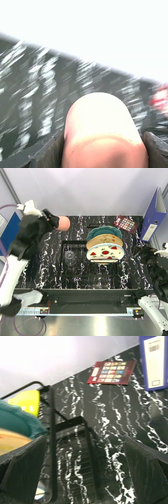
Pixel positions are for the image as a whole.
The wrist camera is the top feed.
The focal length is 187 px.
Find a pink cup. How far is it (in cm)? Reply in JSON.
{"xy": [104, 147], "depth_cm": 12.1}
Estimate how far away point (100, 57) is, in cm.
71.5
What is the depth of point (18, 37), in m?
0.620
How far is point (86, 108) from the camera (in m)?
0.154
